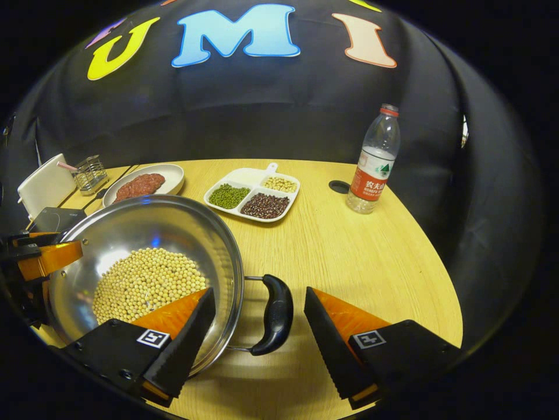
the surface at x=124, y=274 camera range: 17 centimeters
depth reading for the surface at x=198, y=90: 37 centimeters
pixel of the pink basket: pink basket not visible
